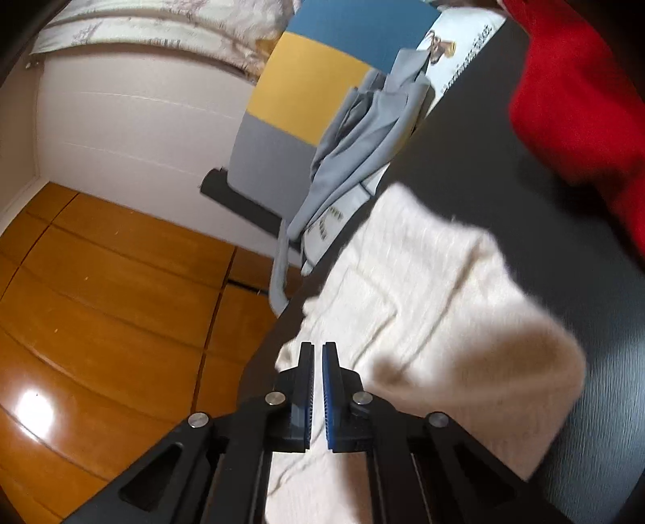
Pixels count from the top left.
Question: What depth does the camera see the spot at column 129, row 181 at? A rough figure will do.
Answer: approx. 118 centimeters

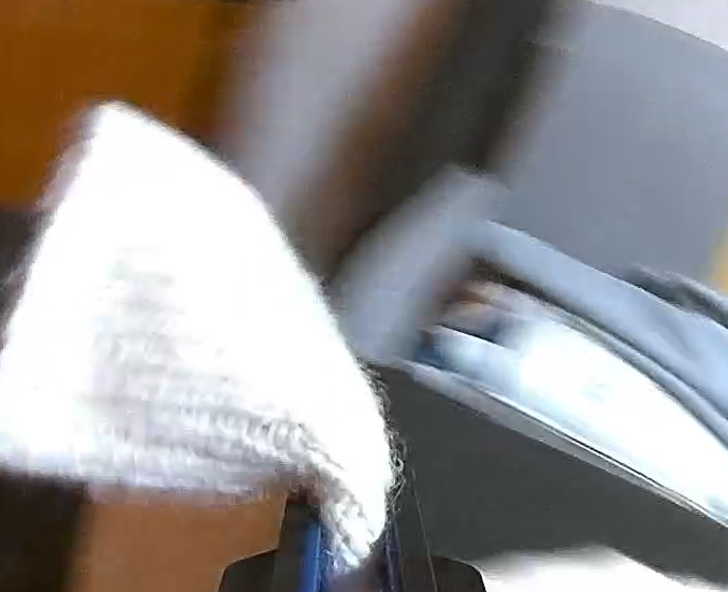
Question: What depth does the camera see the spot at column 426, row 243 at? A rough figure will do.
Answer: approx. 71 centimeters

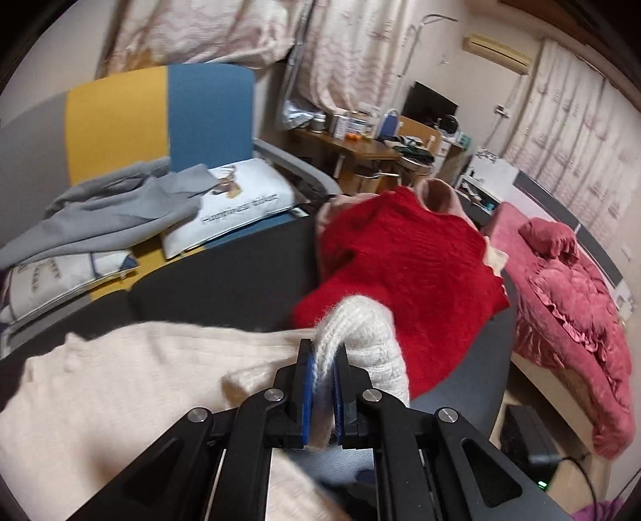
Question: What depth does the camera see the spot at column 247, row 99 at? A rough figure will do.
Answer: approx. 78 centimeters

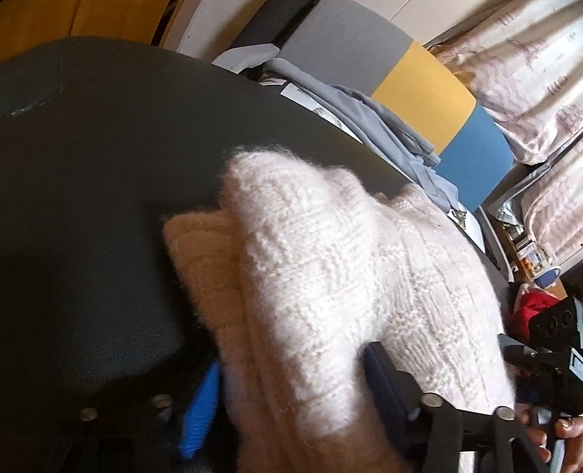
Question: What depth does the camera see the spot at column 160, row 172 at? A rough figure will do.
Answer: approx. 20 centimeters

